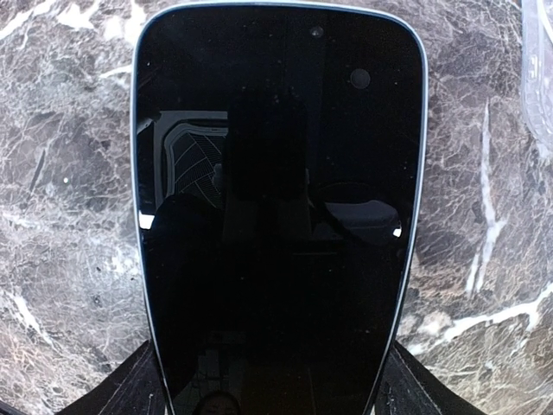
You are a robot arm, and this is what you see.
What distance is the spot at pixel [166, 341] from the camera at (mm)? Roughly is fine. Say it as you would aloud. Eighty-six millimetres
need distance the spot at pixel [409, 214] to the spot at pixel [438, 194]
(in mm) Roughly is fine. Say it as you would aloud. Sixteen millimetres
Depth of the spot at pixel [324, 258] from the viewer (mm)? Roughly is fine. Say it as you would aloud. Eighty-two millimetres
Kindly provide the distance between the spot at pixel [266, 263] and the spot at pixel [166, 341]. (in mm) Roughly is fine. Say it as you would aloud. Forty-three millimetres
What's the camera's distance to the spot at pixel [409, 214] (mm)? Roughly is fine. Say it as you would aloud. Eighty-two millimetres
